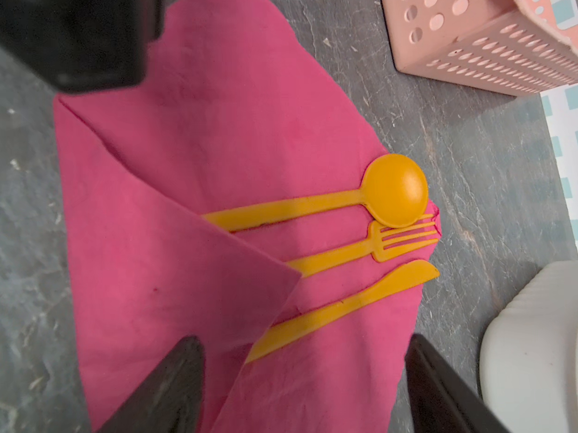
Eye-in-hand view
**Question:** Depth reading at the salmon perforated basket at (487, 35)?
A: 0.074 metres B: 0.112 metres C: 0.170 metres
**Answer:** C

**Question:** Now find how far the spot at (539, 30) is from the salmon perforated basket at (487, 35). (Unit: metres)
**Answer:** 0.030 metres.

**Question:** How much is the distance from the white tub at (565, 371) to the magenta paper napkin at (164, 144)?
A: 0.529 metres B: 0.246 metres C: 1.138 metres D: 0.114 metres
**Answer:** B

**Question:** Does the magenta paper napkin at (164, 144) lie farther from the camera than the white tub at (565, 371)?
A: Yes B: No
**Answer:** B

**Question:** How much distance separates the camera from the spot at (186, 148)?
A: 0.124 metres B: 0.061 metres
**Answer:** A

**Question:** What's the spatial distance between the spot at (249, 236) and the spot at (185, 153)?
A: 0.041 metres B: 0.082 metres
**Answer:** A

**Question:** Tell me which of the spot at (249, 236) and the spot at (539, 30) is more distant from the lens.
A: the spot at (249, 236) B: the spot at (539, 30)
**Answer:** B

